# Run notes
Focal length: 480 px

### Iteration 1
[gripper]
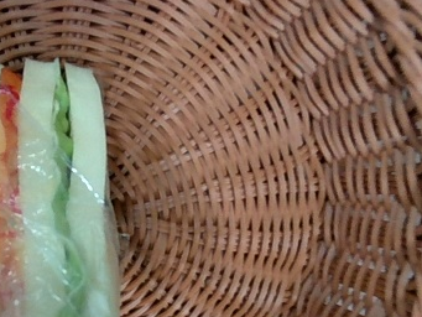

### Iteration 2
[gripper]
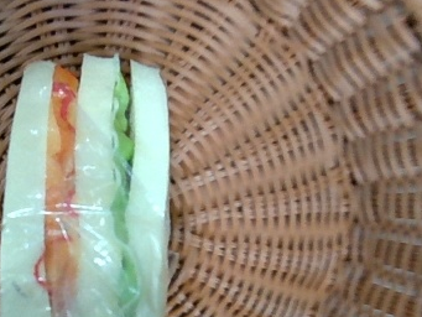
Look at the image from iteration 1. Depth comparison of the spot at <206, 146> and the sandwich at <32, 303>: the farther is the spot at <206, 146>.

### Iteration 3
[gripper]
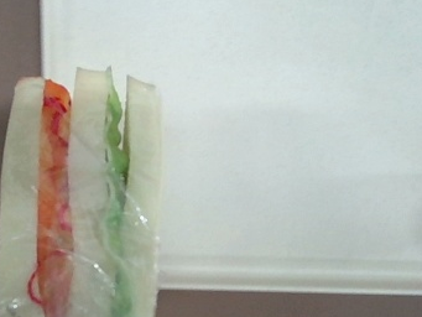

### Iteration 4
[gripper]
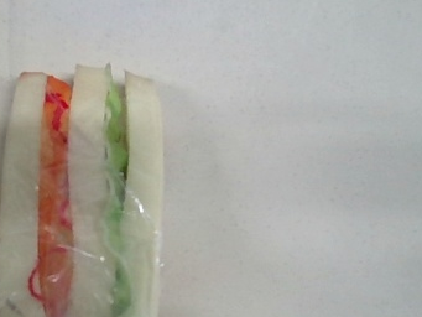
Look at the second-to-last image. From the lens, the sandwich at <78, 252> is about five inches away.
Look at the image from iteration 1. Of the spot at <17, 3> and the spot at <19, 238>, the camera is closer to the spot at <19, 238>.
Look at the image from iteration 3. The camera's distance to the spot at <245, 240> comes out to twelve inches.
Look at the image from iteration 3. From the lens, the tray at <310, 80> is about twelve inches away.
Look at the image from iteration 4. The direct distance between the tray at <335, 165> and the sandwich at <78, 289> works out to five inches.
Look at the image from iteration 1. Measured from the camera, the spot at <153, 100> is eight inches away.
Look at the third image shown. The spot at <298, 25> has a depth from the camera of twelve inches.
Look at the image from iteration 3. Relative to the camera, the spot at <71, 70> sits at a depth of eleven inches.
